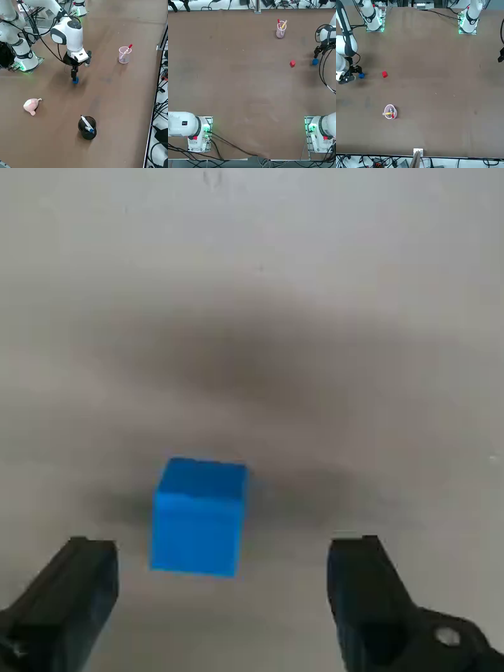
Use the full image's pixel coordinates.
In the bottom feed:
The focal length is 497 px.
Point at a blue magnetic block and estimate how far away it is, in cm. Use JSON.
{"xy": [200, 514], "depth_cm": 18.5}
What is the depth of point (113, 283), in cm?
19.8
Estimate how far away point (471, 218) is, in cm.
19.1
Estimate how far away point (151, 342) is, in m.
0.204
